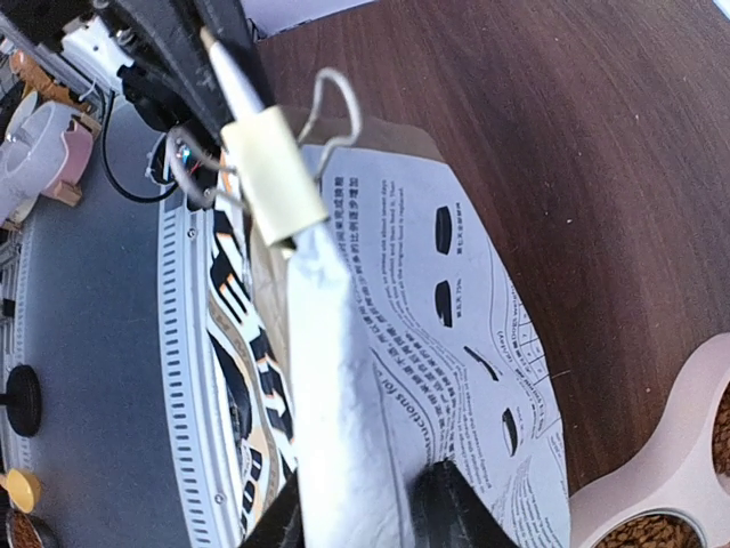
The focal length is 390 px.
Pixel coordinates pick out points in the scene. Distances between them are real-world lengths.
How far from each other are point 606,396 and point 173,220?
0.465 metres

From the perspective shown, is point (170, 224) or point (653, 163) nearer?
point (653, 163)

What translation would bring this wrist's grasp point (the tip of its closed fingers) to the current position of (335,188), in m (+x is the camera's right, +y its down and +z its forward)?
(-0.013, -0.080, 0.026)

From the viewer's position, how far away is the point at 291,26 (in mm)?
469

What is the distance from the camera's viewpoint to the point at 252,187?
2.52 inches

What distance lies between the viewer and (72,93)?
473mm

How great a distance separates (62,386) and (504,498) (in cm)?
54.2

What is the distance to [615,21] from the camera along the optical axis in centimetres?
34.5

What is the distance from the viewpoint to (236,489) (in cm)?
30.8

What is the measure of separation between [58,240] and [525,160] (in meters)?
0.635

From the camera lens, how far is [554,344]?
28.3 cm

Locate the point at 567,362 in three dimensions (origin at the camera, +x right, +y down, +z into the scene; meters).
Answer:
(0.157, 0.073, 0.277)

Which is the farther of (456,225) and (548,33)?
(548,33)

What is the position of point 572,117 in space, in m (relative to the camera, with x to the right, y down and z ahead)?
(0.199, -0.153, 0.328)

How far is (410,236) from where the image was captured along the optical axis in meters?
0.133

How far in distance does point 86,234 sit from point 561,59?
0.642 m

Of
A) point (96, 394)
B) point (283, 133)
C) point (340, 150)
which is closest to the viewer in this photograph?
point (283, 133)

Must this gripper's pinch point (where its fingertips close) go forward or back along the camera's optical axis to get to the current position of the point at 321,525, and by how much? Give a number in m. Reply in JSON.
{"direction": "back", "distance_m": 0.036}

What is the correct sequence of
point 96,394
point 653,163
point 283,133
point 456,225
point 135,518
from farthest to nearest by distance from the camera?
point 96,394, point 135,518, point 653,163, point 456,225, point 283,133

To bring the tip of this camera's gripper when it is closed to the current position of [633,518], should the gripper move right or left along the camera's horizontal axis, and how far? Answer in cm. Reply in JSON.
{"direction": "right", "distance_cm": 18.9}

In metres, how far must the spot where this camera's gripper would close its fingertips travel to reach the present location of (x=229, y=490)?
0.296

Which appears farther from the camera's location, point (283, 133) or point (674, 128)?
point (674, 128)

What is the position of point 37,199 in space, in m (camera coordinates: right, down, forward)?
(-0.600, -0.129, 0.507)

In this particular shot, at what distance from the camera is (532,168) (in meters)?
0.324

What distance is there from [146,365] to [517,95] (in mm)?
481

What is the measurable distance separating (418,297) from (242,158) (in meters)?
0.081

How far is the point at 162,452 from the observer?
33.3cm
